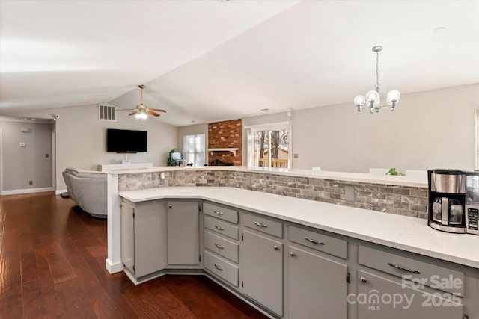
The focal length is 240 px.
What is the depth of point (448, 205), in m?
1.467
